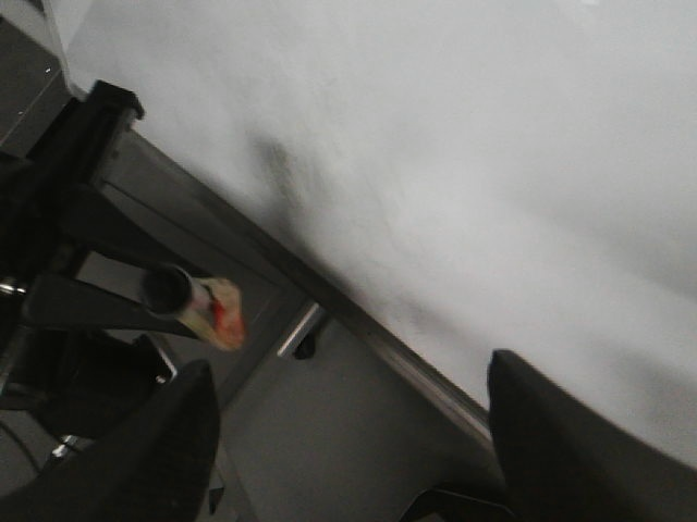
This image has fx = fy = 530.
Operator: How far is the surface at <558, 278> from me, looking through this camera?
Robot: Roughly 0.192 m.
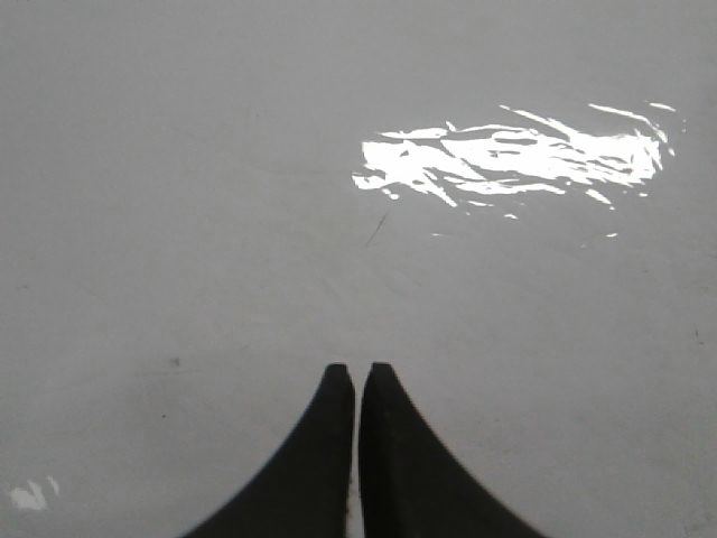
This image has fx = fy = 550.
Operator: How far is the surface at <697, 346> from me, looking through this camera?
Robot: Roughly 0.199 m.
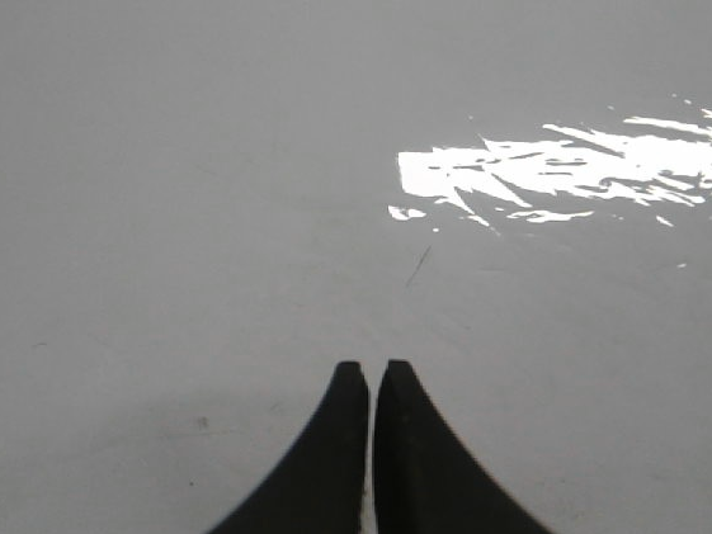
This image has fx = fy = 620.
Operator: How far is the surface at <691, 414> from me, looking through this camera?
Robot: Roughly 0.198 m.
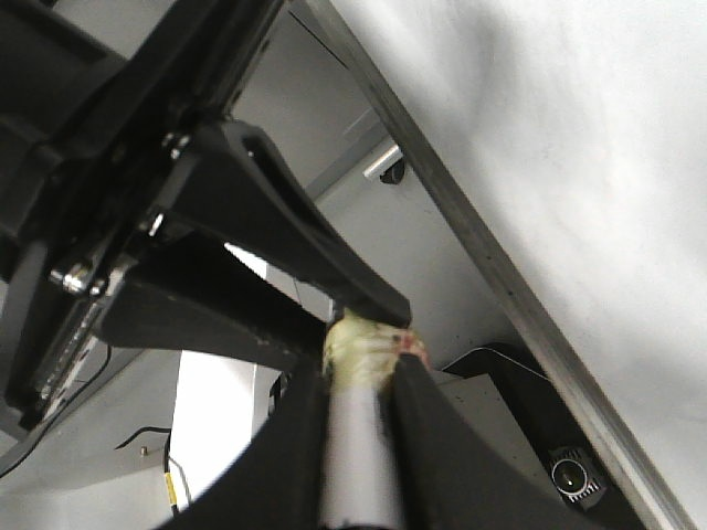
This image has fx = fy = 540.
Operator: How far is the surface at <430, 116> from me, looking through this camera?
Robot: Roughly 0.267 m.
